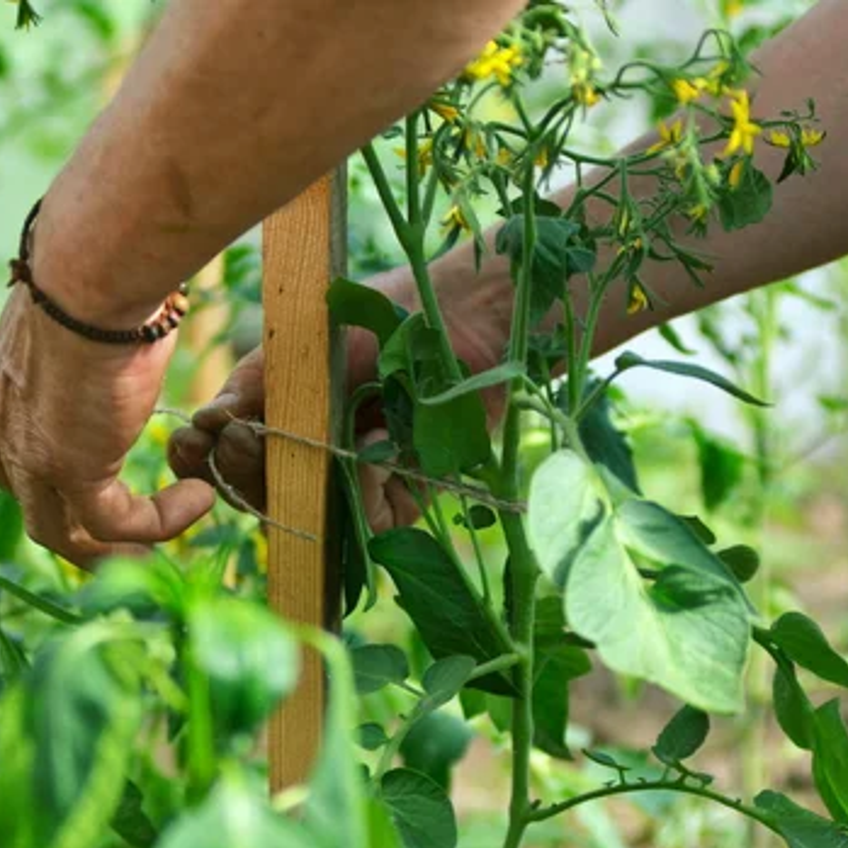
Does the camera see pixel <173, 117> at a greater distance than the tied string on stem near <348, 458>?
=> no
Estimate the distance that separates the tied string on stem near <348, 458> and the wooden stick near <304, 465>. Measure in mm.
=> Best guess: 18 millimetres.
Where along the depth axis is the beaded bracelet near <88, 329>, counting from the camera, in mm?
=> I'd estimate 1106 millimetres.
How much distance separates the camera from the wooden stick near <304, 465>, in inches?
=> Looks like 46 inches.
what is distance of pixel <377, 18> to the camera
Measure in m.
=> Somewhere near 0.98 metres.
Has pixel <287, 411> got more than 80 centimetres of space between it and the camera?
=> yes
